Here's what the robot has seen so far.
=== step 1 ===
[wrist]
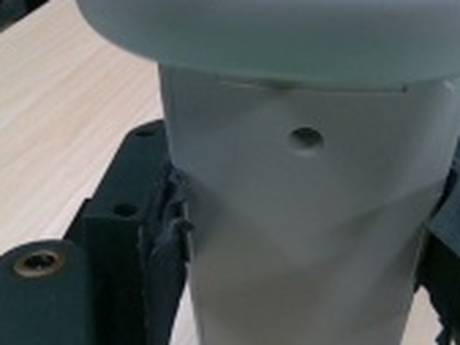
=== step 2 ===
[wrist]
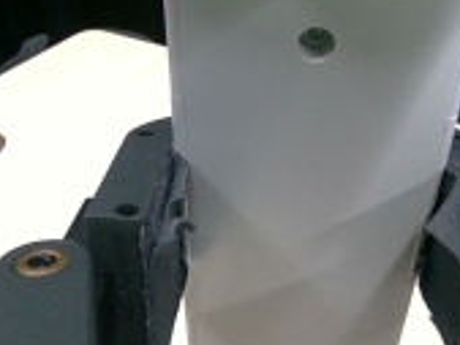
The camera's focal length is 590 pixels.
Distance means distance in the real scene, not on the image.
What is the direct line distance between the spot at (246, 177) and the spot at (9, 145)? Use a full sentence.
The distance from the spot at (246, 177) to the spot at (9, 145) is 0.488 m.

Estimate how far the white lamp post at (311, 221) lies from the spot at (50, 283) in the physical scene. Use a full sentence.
The spot at (50, 283) and the white lamp post at (311, 221) are 0.038 m apart.

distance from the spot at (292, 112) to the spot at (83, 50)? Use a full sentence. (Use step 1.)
The spot at (292, 112) and the spot at (83, 50) are 0.574 m apart.

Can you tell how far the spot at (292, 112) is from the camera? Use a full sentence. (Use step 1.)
In camera coordinates, the spot at (292, 112) has a depth of 0.074 m.

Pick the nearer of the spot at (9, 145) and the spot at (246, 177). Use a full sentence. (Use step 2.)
Of the spot at (9, 145) and the spot at (246, 177), nearest the camera position is the spot at (246, 177).

